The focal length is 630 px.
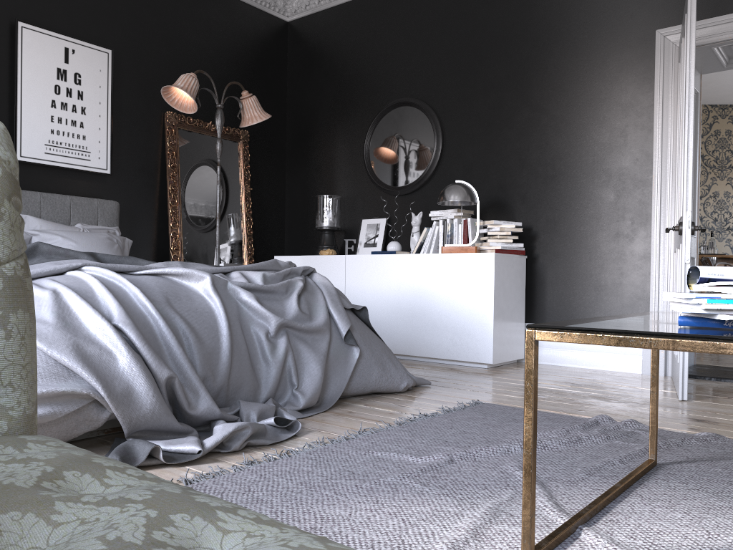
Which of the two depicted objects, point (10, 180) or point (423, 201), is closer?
point (10, 180)

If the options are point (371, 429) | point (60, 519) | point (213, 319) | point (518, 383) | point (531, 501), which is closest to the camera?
point (60, 519)

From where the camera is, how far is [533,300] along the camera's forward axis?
207 inches

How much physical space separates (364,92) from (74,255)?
4.02 metres

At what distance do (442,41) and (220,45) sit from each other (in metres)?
2.23

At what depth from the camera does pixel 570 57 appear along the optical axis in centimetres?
507

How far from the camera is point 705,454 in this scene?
2465 mm

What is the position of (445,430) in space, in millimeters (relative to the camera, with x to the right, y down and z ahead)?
(349, 628, 2800)

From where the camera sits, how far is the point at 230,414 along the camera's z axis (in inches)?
109

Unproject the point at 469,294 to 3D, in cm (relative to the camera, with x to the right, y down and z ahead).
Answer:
(79, 5, 490)

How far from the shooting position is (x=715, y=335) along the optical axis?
1.22 m

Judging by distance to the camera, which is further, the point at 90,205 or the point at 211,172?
the point at 211,172

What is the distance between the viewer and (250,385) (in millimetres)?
2966

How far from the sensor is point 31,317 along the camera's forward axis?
3.32ft

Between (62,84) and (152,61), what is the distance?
0.95m

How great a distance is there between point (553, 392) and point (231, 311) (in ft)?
6.65

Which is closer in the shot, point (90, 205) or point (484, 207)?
point (90, 205)

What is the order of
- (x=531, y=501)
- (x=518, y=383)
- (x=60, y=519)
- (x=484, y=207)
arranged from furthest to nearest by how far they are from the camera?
1. (x=484, y=207)
2. (x=518, y=383)
3. (x=531, y=501)
4. (x=60, y=519)

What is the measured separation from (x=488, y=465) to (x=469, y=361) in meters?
2.65

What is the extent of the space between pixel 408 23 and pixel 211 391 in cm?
455

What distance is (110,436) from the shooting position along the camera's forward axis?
2615 mm

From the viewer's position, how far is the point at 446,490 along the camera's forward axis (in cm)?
199

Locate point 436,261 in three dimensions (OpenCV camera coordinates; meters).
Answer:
(0.56, -0.21, 5.09)
